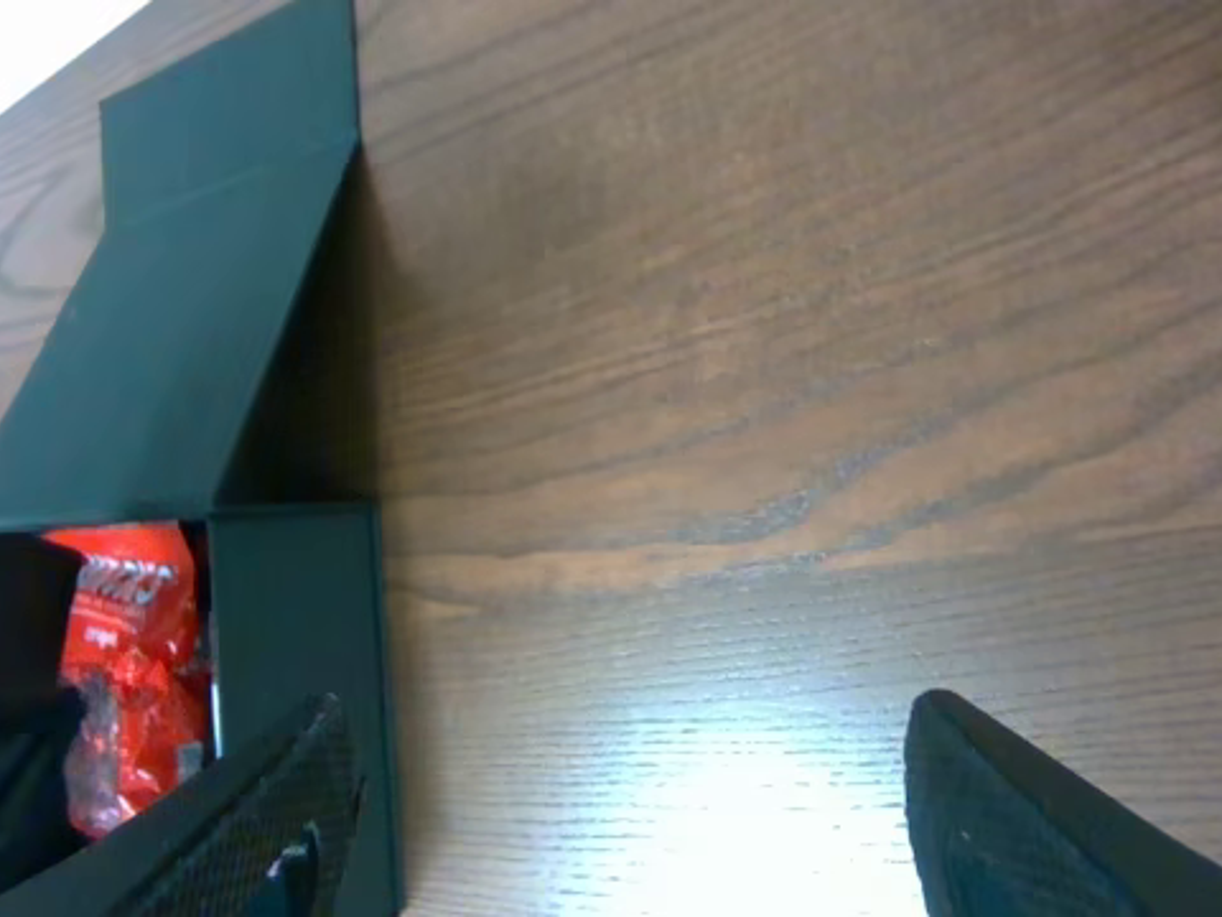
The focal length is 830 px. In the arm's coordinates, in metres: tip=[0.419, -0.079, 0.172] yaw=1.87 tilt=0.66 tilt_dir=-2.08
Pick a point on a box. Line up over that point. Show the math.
Box: pixel (182, 419)
Where the gripper would land: (902, 586)
Offset right in the image ≈ -0.264 m
Offset up in the image ≈ 0.056 m
Image right, in the arm's axes = (cos(yaw), sin(yaw)) = (cos(1.87), sin(1.87)) = (-0.295, 0.956)
Image up, in the arm's axes = (-sin(yaw), cos(yaw)) = (-0.956, -0.295)
Move = offset right × image right + offset up × image up = -0.264 × (-0.295, 0.956) + 0.056 × (-0.956, -0.295) = (0.024, -0.269) m
Target = tip + move = (0.419, -0.079) + (0.024, -0.269) = (0.443, -0.348) m
Distance to move = √(0.024² + (-0.269)²) = 0.270 m
Lined up to begin with (within 0.02 m)? 0.270 ≥ 0.02, so no
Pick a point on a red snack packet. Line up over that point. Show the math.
Red snack packet: pixel (131, 663)
Where the gripper would land: (902, 586)
Offset right in the image ≈ -0.288 m
Offset up in the image ≈ -0.043 m
Image right, in the arm's axes = (cos(yaw), sin(yaw)) = (cos(1.87), sin(1.87)) = (-0.295, 0.956)
Image up, in the arm's axes = (-sin(yaw), cos(yaw)) = (-0.956, -0.295)
Move = offset right × image right + offset up × image up = -0.288 × (-0.295, 0.956) + (-0.043) × (-0.956, -0.295) = (0.126, -0.263) m
Target = tip + move = (0.419, -0.079) + (0.126, -0.263) = (0.545, -0.342) m
Distance to move = √(0.126² + (-0.263)²) = 0.292 m
Lined up to begin with (within 0.02 m)? 0.292 ≥ 0.02, so no
